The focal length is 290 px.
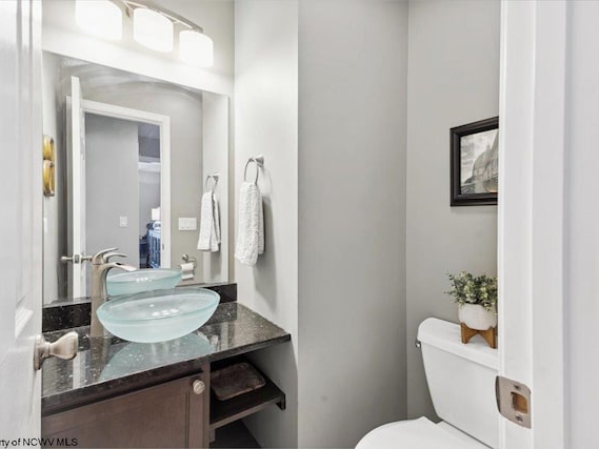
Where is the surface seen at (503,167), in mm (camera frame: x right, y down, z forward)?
(288, -80, 416)

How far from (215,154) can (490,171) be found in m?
1.36

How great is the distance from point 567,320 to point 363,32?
1469 millimetres

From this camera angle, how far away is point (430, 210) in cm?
150

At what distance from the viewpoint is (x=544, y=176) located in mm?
365

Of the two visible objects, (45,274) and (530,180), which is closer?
(530,180)

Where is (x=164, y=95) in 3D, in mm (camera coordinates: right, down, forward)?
(-689, -662, 1496)

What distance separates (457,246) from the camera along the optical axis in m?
1.40

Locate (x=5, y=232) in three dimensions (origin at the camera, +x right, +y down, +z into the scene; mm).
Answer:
(-380, 11, 378)

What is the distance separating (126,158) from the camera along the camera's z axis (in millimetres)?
1409

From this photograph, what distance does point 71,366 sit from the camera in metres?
0.98

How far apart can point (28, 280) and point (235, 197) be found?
3.96 feet

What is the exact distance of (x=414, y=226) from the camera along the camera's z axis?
1563 mm

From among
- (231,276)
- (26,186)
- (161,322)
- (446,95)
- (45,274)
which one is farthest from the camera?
(231,276)

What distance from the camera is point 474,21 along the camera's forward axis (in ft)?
4.29

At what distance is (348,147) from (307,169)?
26cm

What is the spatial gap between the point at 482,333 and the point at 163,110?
1.77 meters

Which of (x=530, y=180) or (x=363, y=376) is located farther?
(x=363, y=376)

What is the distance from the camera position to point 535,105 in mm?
375

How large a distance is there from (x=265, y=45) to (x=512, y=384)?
1.54m

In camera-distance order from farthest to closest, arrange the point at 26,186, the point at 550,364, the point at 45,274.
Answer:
the point at 45,274 > the point at 26,186 > the point at 550,364

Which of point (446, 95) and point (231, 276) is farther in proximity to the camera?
point (231, 276)

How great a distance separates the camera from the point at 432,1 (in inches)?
57.5
